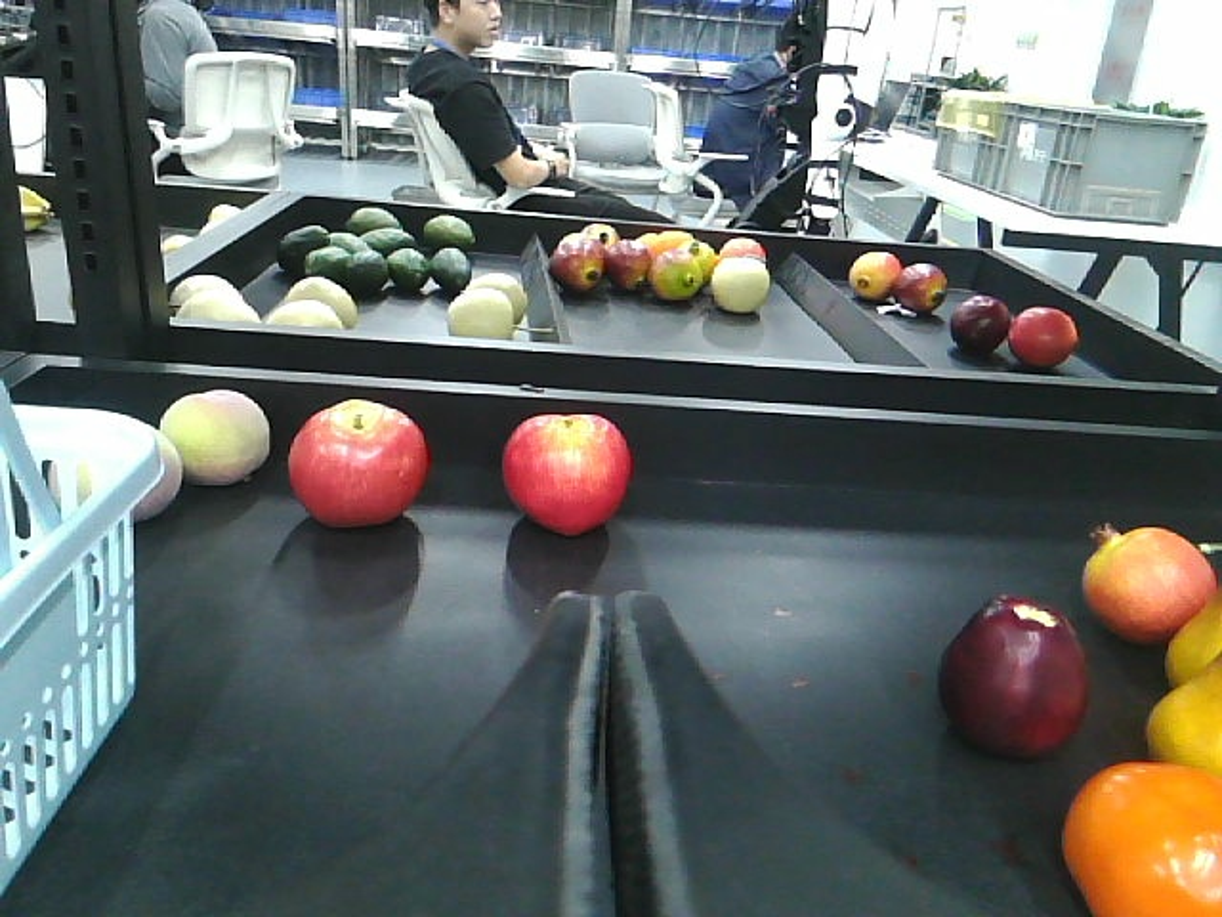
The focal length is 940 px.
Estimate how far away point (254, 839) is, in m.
0.443
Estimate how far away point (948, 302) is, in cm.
154.6
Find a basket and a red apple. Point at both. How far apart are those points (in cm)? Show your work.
Basket: pixel (65, 562), depth ≈ 38.2 cm
Red apple: pixel (566, 467), depth ≈ 70.0 cm
Gap in the image plane ≈ 18.8 cm
Depth gap = 70.0 − 38.2 = 31.8 cm
Total distance = √(gap in the image plane² + depth gap²) = √(18.8² + 31.8²) = 36.9 cm
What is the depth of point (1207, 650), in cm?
55.1
